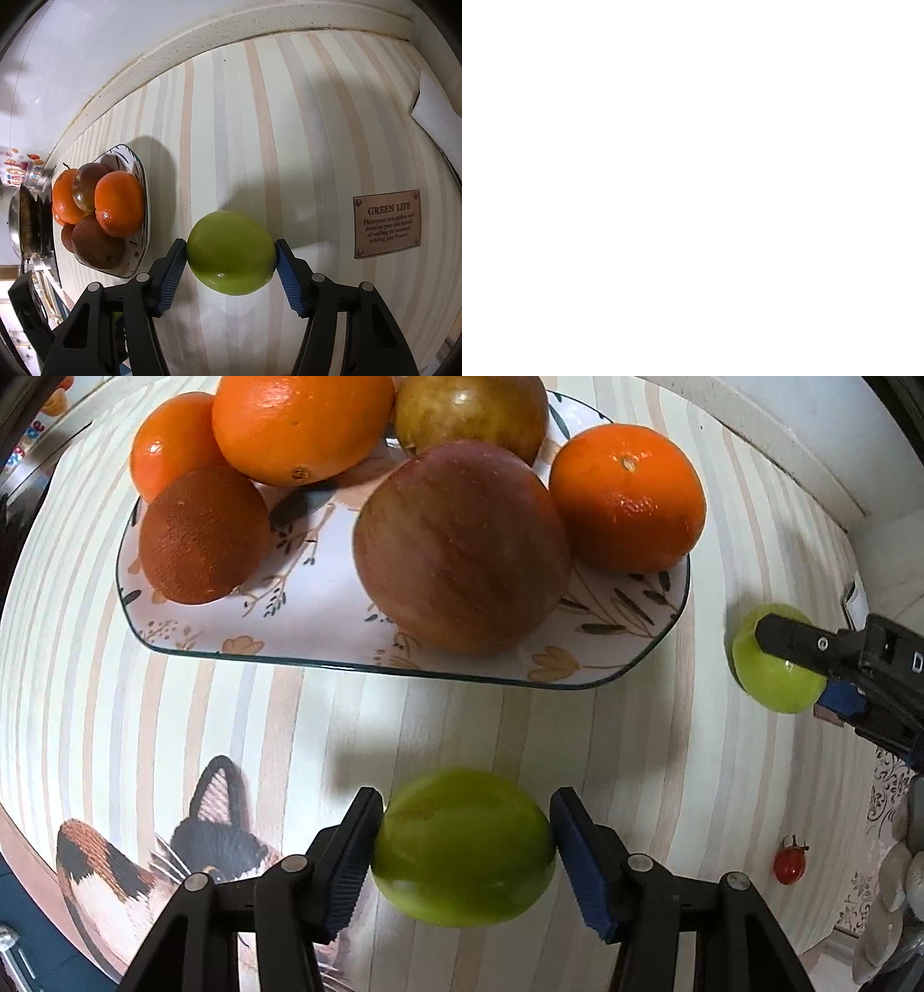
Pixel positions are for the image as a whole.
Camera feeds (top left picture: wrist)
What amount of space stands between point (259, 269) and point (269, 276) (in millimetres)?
11

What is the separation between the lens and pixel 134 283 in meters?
0.07

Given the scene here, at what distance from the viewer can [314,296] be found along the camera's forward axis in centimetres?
6.2

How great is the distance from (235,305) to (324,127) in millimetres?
172

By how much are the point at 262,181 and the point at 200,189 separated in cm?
5.7

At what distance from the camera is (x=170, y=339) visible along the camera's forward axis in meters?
0.17

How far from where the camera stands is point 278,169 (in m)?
0.14

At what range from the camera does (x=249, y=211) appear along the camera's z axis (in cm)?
14.4

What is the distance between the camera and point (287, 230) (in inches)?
5.17

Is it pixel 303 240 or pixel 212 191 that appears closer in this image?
pixel 303 240

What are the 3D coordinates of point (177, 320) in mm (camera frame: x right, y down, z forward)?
(-59, 140, 162)

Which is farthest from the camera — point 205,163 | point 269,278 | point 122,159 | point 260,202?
point 122,159

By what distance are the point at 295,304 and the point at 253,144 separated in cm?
12.3

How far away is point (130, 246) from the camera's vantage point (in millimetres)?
182

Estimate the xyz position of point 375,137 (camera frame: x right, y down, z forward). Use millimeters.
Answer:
(122, -49, 107)

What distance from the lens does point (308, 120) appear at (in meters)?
0.13

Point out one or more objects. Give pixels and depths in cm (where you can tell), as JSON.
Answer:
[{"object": "white cloth", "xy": [438, 112]}, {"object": "plate", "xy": [138, 170], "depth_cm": 16.1}]

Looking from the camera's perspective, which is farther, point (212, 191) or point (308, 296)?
point (212, 191)
